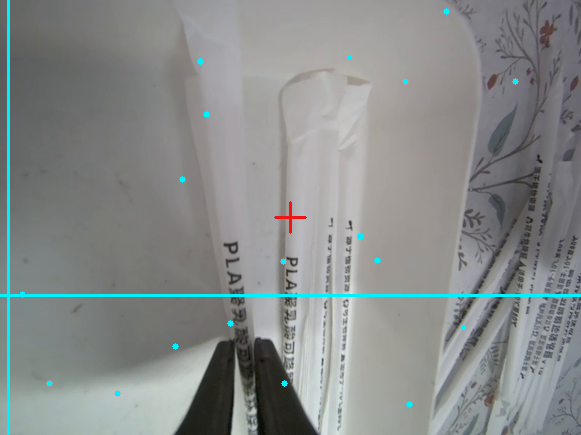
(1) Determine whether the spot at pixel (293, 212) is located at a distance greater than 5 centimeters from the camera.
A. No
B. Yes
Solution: B
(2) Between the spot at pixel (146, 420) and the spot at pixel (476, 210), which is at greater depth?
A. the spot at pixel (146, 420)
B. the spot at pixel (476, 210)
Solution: B
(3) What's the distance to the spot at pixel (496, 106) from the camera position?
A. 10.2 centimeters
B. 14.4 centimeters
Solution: B
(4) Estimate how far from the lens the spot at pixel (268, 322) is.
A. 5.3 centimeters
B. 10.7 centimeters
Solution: B
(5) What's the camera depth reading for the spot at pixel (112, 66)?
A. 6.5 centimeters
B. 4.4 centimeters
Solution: A
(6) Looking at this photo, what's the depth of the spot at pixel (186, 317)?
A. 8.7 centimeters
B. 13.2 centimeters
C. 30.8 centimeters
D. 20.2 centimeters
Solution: A
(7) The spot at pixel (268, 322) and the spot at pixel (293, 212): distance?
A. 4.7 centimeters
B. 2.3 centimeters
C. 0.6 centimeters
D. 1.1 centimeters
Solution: A
